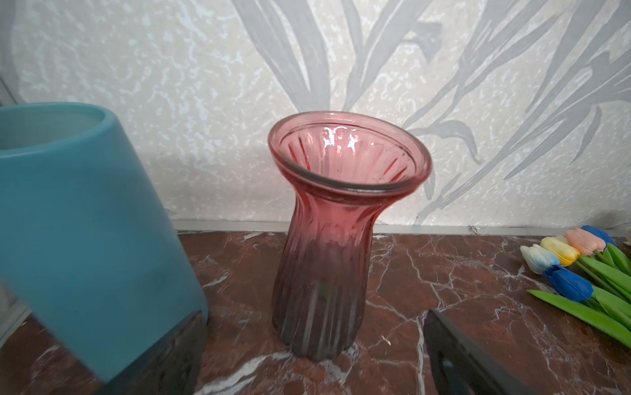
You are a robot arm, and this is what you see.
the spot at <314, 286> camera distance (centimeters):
18.4
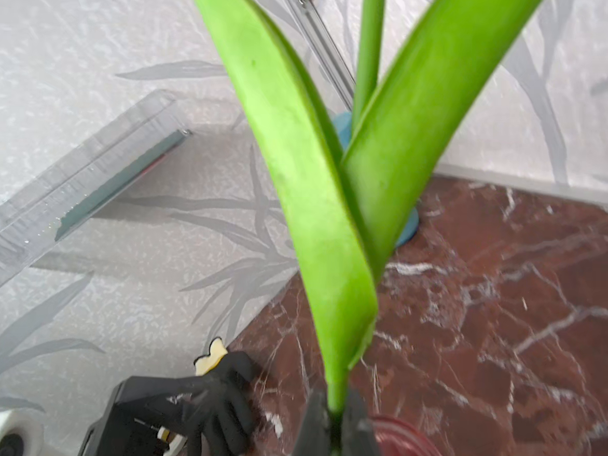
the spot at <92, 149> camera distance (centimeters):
59.1
